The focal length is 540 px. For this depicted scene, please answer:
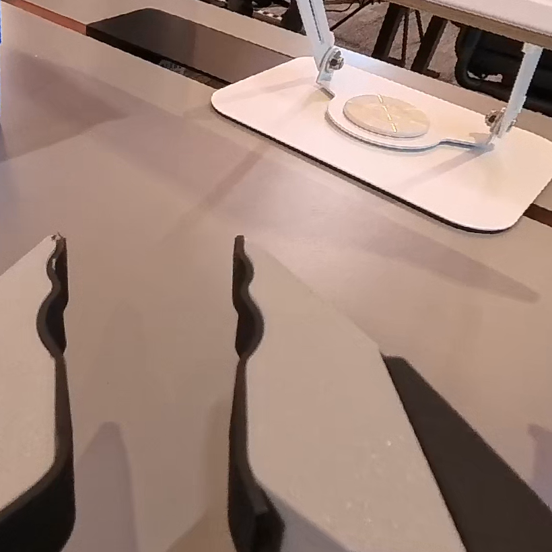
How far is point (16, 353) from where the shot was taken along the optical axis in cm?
8.4

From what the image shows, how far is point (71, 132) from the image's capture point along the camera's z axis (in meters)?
0.35

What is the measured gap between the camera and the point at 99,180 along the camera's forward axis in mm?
314

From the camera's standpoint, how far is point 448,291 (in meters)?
0.31

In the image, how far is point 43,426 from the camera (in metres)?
0.07

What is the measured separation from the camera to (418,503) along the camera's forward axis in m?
0.07

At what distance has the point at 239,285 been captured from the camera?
131mm
